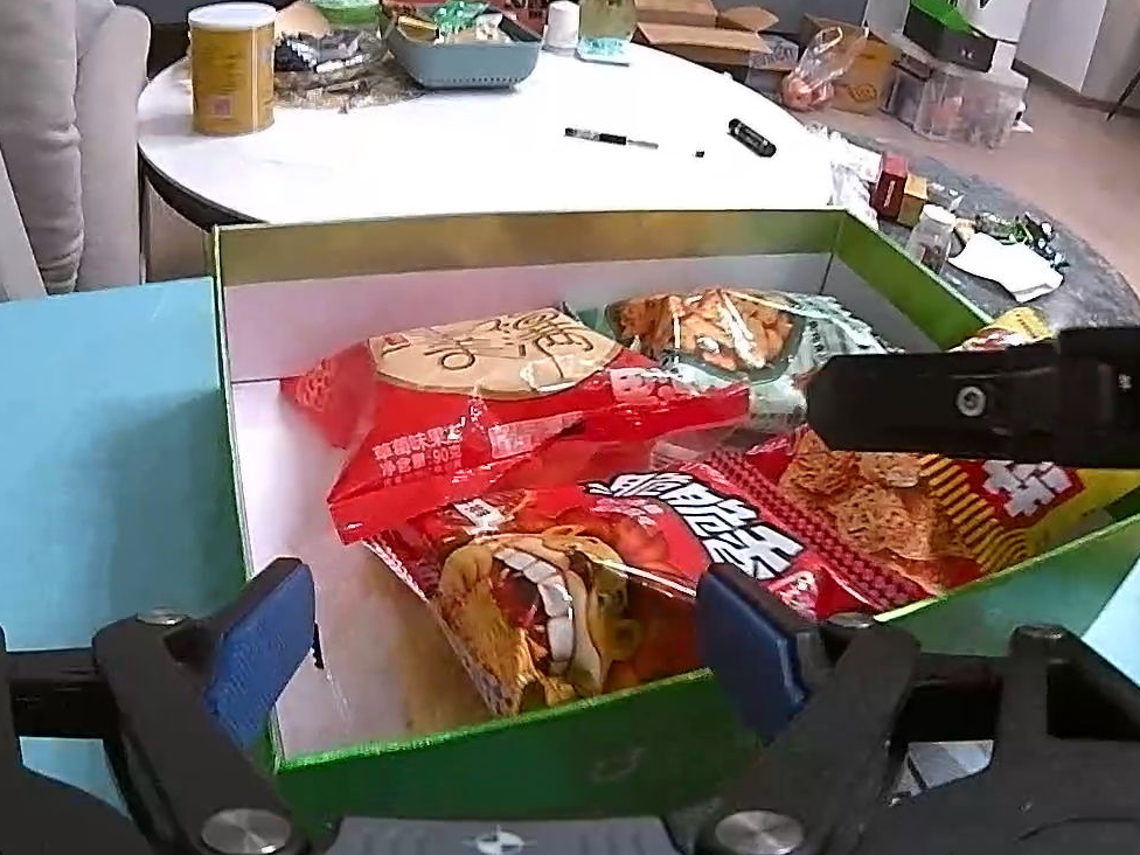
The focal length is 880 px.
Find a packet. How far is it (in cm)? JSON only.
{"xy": [438, 416], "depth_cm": 23.7}
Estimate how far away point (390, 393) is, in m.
0.246
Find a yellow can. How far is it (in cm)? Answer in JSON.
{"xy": [230, 36], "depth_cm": 73.7}
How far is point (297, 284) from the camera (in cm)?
31.0
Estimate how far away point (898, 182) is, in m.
0.979
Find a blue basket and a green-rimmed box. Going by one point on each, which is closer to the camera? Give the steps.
Blue basket: at (438, 68), depth ~ 91.9 cm
Green-rimmed box: at (393, 648), depth ~ 22.4 cm
Comparison: 22.4 < 91.9
Closer: green-rimmed box
